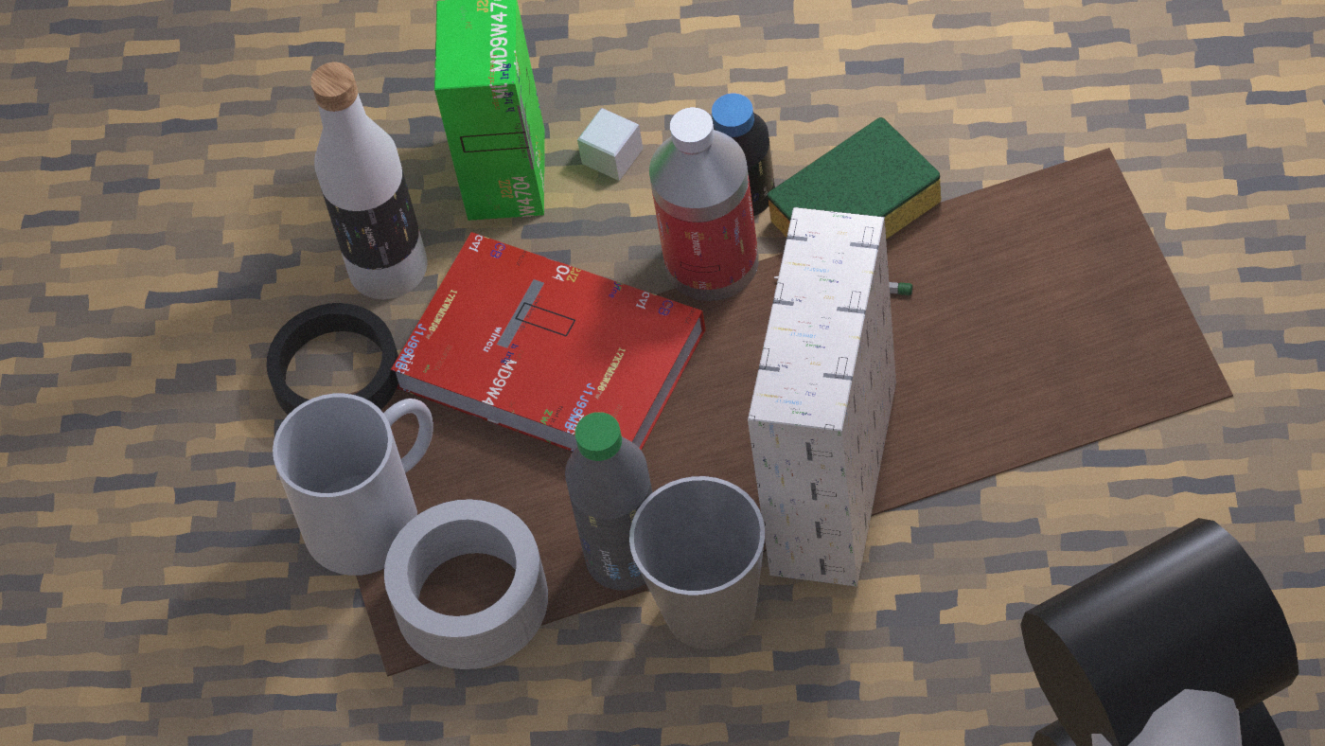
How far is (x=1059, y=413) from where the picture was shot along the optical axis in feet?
7.775

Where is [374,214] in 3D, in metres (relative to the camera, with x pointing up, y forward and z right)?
(0.114, 2.391, -0.207)

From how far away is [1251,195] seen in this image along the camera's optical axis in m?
2.456

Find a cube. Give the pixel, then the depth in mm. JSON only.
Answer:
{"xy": [609, 144], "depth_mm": 2495}

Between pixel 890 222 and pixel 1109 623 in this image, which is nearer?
pixel 1109 623

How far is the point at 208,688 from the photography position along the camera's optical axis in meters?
2.321

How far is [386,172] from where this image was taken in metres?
2.368

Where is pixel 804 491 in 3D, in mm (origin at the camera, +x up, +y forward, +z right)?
(-79, 2212, 95)

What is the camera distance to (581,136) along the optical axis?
2.502m

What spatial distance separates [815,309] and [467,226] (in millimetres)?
413

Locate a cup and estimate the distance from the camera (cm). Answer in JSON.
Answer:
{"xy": [700, 556], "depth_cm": 231.3}

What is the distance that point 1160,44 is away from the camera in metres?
2.537

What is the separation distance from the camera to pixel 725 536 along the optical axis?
7.513 feet

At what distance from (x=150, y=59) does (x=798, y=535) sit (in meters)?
0.709

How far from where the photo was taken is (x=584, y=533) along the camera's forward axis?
2.277m

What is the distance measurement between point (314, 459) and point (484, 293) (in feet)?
0.612

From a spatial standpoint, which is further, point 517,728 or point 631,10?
point 631,10

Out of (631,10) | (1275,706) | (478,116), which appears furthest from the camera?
(631,10)

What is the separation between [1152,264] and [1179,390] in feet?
0.359
